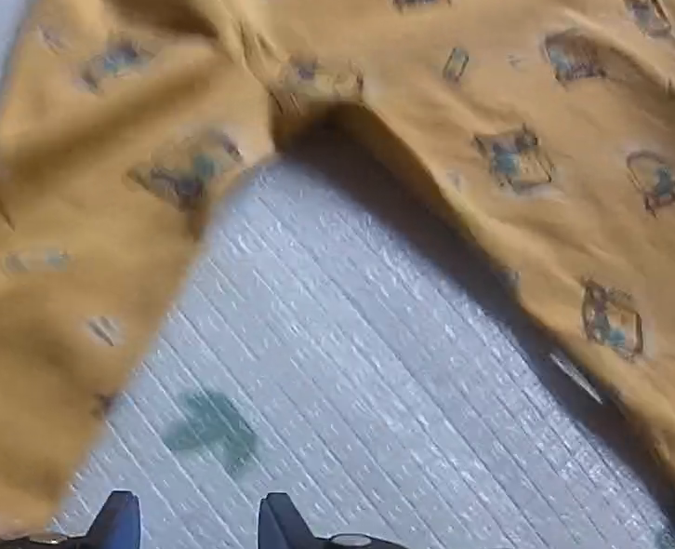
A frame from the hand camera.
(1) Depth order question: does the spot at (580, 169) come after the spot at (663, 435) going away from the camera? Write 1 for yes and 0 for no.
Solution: 1
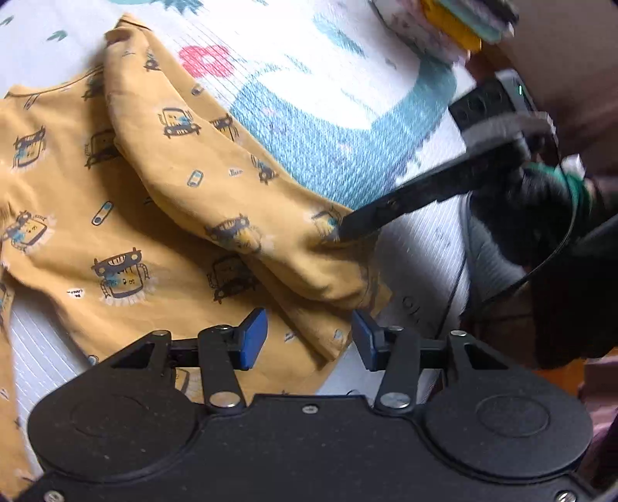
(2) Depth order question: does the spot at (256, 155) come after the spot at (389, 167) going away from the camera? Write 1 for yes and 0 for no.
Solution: 0
